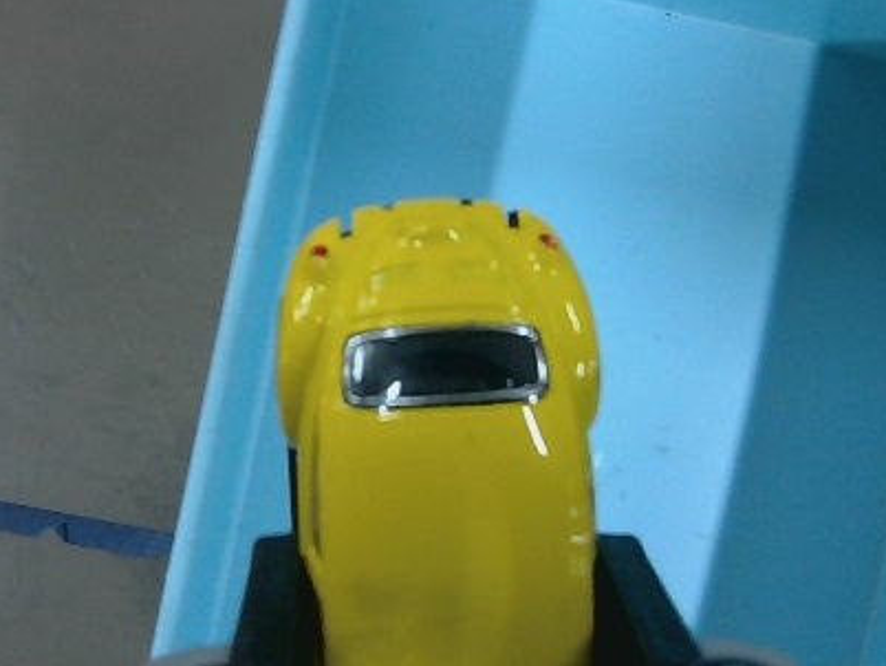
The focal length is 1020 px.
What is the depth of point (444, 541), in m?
0.133
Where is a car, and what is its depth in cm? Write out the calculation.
Location: (437, 334)
Edges: (294, 480), (589, 473)
Apparent span = sqrt((589 - 294)^2 + (480 - 473)^2) = 295 px
Physical span: about 4.0 cm
Distance from the camera = focal length * physical span / apparent span = 1020 * 4.0 / 295 = 13.8 cm
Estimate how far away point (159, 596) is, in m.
0.343
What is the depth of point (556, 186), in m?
0.336
